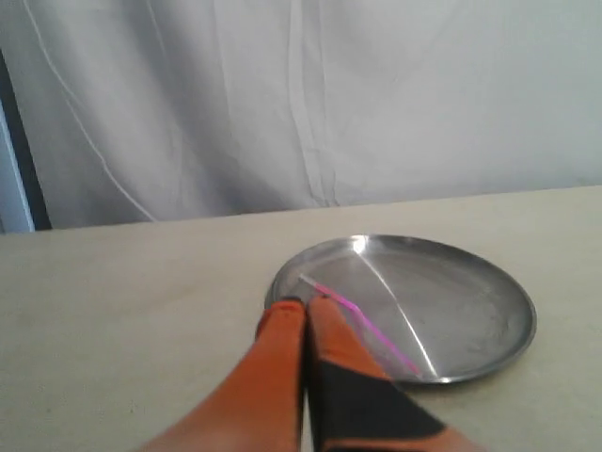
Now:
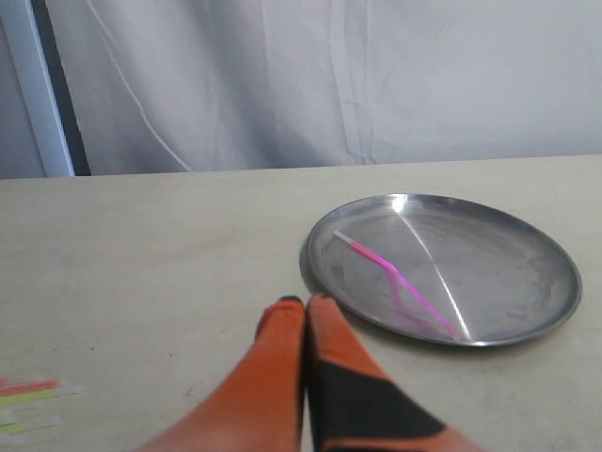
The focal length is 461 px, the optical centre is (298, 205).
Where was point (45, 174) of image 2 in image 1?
[3, 230]
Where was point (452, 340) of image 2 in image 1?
[416, 378]
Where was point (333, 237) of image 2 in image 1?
[298, 281]
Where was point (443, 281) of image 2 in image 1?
[406, 319]
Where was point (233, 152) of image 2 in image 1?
[198, 200]
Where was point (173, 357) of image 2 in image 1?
[135, 414]
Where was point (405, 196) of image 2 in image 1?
[366, 237]
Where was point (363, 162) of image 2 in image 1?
[327, 205]
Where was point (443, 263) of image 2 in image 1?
[405, 301]
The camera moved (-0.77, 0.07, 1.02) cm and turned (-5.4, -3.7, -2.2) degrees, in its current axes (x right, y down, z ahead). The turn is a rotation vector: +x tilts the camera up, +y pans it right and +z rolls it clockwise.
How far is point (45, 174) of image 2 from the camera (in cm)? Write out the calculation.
In image 1: (3, 230)
Lens distortion: small
With the camera's turn undone = (3, 230) rotated by (5.4, 3.7, 2.2) degrees = (43, 176)
Parallax in x = 43 - 45 = -2 px, too small to triangulate
Depth ~ 70.6 cm
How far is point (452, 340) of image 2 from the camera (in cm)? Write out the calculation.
In image 1: (416, 378)
Lens distortion: small
With the camera's turn undone = (416, 378) rotated by (5.4, 3.7, 2.2) degrees = (438, 337)
Parallax in x = 438 - 452 = -14 px
Pixels from centre = 438 - 298 = 140 px
Depth = (focal length * move right - pixels from centre * move ahead) / parallax = (461 * (-0.77) - 140 * 1.02) / (-14) = (-354.97 - 142.8) / (-14) = -497.77 / (-14) = 35.6 cm
